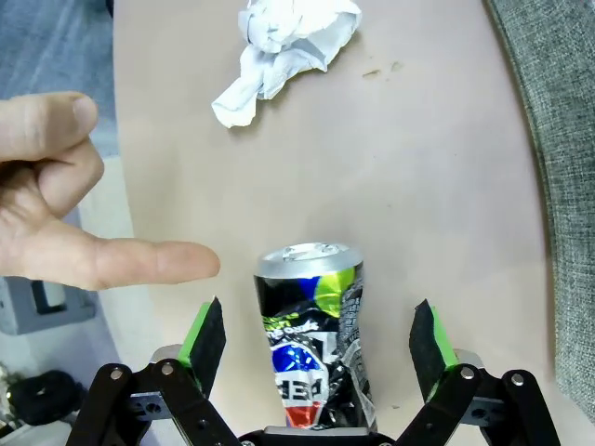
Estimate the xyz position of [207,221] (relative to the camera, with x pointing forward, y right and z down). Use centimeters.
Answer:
(19.4, -5.5, -0.4)

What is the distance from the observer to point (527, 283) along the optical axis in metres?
0.155

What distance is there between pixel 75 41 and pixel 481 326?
0.449m

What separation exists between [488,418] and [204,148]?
0.192 m

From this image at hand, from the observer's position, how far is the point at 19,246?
0.102 metres

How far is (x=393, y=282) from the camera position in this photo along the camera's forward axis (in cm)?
17.3

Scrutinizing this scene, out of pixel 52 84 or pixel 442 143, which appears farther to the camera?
pixel 52 84

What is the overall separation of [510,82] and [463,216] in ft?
0.268

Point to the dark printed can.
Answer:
[311,363]

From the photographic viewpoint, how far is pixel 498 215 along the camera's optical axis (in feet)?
0.516

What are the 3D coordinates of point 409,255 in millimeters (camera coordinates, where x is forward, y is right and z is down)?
(170, 56, 15)

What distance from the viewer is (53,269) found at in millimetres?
107

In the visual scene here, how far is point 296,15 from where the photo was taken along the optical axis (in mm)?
137

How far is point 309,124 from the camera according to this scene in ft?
0.579

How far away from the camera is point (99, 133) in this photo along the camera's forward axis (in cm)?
39.1

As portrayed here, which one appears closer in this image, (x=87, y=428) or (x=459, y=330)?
(x=87, y=428)

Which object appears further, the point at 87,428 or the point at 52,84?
the point at 52,84

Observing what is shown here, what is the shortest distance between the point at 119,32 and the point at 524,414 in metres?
0.315
